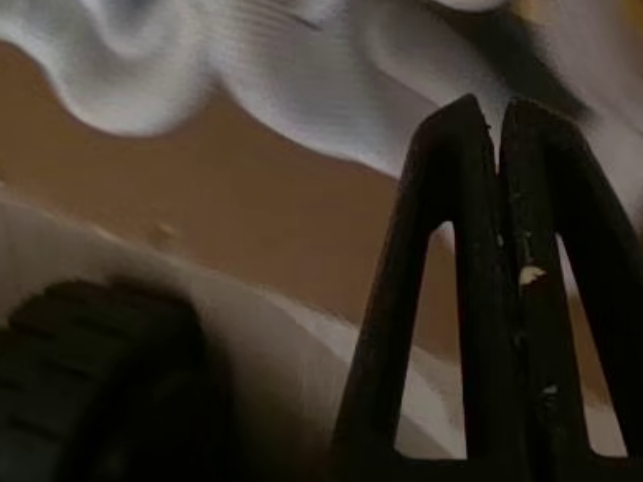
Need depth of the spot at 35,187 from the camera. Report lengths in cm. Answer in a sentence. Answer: Relative to the camera, the spot at 35,187 sits at a depth of 25.2 cm.
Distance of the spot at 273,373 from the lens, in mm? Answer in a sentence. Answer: The spot at 273,373 appears at a camera distance of 507 mm.
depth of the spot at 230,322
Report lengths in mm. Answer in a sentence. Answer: The distance between the lens and the spot at 230,322 is 497 mm.
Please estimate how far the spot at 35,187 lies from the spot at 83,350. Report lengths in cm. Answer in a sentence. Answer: Measured in 3D, the distance from the spot at 35,187 to the spot at 83,350 is 20.9 cm.
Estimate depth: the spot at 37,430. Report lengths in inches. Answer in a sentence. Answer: The distance between the lens and the spot at 37,430 is 16.7 in.
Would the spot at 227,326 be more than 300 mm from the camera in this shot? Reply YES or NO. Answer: YES
